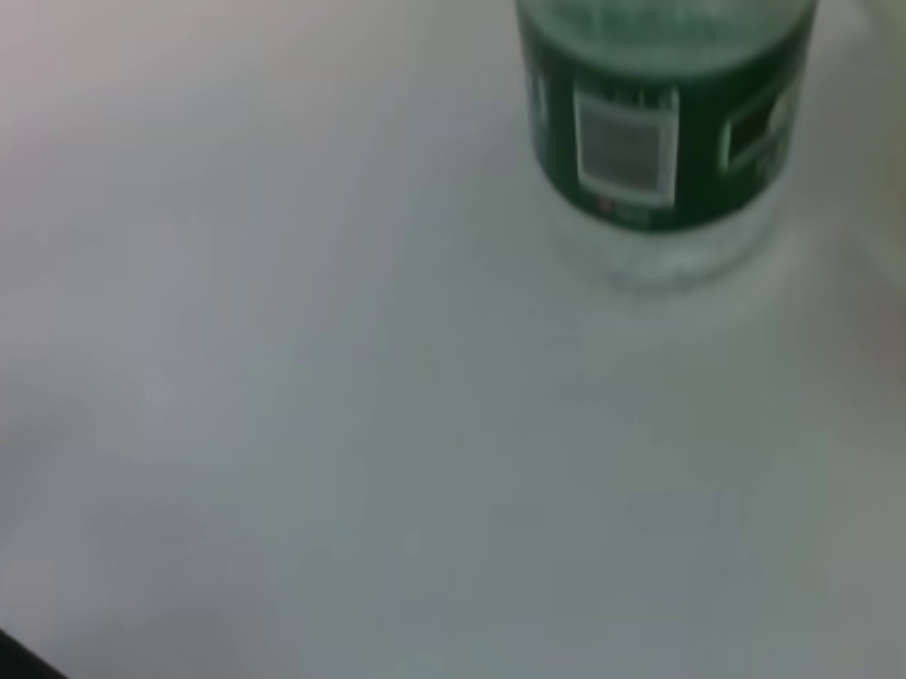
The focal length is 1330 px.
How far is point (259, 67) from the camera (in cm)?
36.0
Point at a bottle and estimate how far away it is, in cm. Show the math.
Location: (669, 95)
Edges: (530, 114), (796, 114)
Apparent size = 796 - 530 = 266 px
True size ≈ 5.5 cm
Depth = focal length * true size / apparent size = 1330 * 5.5 / 266 = 27.5 cm
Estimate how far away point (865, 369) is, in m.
0.316
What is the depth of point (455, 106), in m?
0.352
